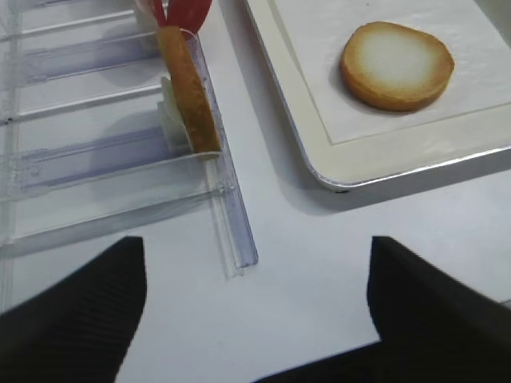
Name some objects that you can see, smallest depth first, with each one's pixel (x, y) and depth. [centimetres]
brown toast slice: [195, 109], 24.7 cm
white tray: [360, 162], 31.7 cm
round bread bun: [387, 66], 34.7 cm
white paper sheet: [318, 30], 39.2 cm

